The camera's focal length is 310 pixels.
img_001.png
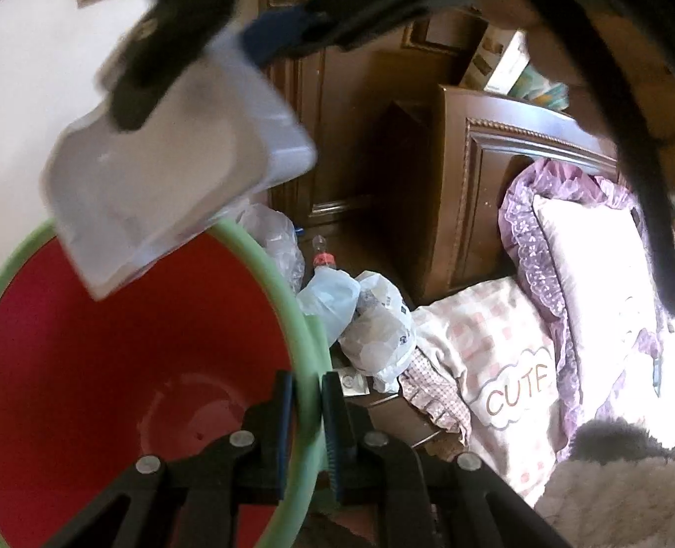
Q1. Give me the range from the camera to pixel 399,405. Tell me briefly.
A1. Estimated at 13.8 inches.

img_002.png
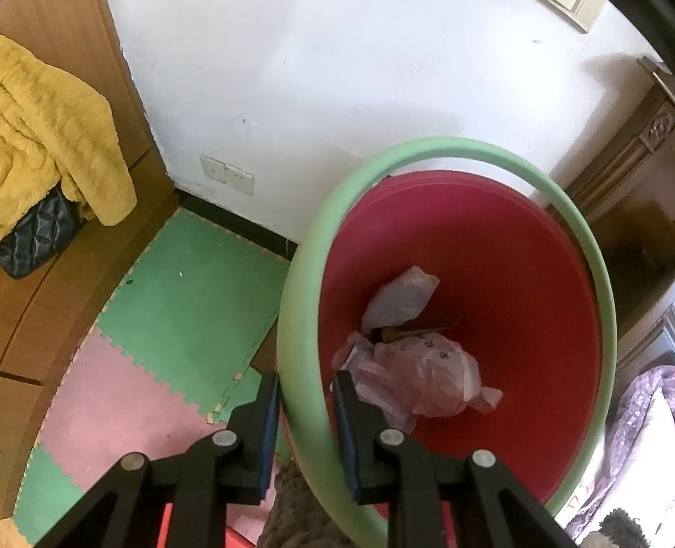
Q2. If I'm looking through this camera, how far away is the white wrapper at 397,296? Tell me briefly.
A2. Maybe 12.2 inches.

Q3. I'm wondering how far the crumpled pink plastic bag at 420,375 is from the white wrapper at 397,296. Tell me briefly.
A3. Close to 3.3 inches.

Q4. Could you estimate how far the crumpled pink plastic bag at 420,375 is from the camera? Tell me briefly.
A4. 10.5 inches from the camera.

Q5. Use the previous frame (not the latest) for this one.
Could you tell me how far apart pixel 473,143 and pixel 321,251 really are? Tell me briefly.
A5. I get 10.6 inches.

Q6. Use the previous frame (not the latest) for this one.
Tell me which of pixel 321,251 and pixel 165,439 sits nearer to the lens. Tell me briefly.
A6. Pixel 165,439, it seems.

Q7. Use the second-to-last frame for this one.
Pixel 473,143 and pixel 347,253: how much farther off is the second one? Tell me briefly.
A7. It's 5.8 inches deeper.

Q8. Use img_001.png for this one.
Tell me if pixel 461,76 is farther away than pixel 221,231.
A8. yes

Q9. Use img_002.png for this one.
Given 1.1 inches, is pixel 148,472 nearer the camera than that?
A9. no

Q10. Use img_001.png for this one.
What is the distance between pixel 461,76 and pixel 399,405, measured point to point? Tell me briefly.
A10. About 17.9 inches apart.

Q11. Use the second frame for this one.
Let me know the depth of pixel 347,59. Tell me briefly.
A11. It's about 14.4 inches away.

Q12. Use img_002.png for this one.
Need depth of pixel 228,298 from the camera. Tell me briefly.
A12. 36.3 inches from the camera.

